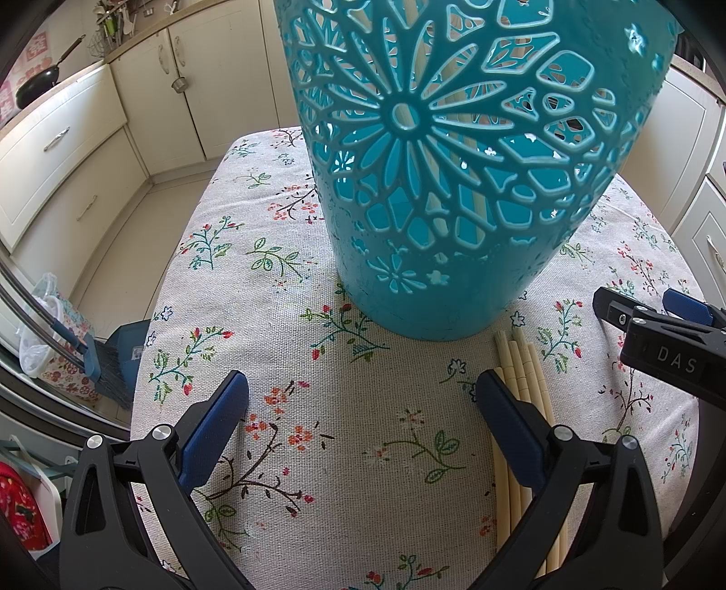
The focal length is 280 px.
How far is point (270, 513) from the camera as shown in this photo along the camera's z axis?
82 millimetres

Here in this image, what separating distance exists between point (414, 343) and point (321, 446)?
0.062 meters

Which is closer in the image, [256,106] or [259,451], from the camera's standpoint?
[259,451]

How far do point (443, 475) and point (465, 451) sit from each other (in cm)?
1.4

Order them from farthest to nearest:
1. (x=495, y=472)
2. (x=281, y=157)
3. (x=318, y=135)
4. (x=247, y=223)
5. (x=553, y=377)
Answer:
(x=281, y=157)
(x=247, y=223)
(x=553, y=377)
(x=495, y=472)
(x=318, y=135)

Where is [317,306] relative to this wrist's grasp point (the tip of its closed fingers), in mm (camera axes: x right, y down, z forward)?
(-22, -30, 7)

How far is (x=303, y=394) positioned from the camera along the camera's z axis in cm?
11.3

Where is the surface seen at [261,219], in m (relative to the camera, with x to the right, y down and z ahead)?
(-0.067, -0.052, 0.174)

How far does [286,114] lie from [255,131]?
0.485 feet

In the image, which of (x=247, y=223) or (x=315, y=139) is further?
(x=247, y=223)

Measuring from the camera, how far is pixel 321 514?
83 mm

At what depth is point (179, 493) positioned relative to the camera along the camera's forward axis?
0.041m

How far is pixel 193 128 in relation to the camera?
840 mm

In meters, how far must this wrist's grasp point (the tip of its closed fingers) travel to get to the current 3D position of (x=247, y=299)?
0.069

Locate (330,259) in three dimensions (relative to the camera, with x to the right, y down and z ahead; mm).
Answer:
(-17, -21, 155)

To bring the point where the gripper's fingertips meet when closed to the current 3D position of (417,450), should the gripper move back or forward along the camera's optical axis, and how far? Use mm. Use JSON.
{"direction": "back", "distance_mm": 32}

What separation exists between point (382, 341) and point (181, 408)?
103mm

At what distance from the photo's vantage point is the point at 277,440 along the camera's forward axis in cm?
10.1

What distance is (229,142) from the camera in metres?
0.925

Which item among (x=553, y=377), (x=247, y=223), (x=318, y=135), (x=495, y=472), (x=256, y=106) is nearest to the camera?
(x=318, y=135)

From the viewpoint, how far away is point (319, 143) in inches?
2.67

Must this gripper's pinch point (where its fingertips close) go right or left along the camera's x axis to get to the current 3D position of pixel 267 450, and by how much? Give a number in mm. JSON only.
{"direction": "left", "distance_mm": 39}

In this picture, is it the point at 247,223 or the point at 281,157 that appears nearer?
the point at 247,223

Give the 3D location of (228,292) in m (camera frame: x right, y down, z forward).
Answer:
(-0.073, -0.002, 0.142)

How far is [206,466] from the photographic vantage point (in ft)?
0.215

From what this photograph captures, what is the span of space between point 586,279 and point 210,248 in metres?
0.251
